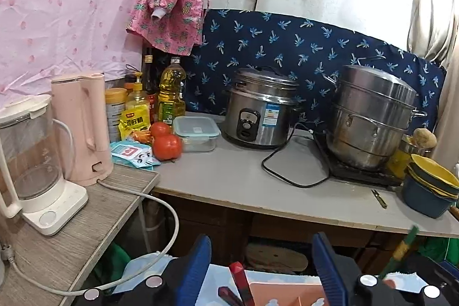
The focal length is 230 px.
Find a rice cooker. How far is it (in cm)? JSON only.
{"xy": [260, 114], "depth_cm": 71.6}
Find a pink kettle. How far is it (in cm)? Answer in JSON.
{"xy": [77, 94], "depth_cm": 30.6}
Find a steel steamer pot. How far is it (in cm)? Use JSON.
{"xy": [373, 112], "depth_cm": 60.3}
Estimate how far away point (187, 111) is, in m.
1.07
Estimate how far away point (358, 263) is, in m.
0.81
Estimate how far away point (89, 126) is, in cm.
34.5
